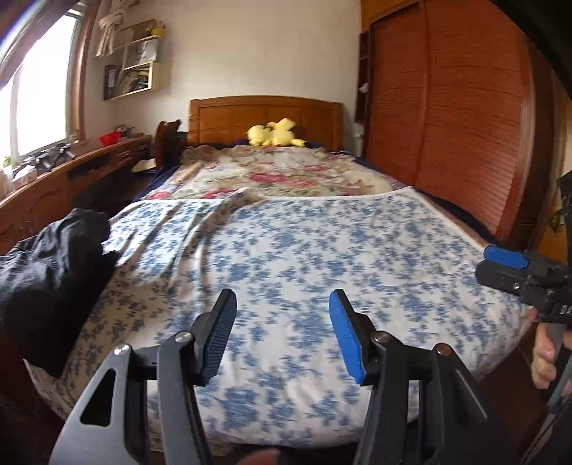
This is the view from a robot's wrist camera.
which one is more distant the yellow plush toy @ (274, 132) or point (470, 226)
The yellow plush toy @ (274, 132)

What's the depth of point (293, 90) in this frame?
177.0 centimeters

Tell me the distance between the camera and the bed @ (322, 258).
55.3 centimeters

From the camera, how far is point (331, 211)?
79.9 centimeters

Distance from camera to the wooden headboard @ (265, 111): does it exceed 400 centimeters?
No

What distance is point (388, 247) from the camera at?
59.4 centimeters

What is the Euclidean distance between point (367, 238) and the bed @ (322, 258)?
18.6 centimeters

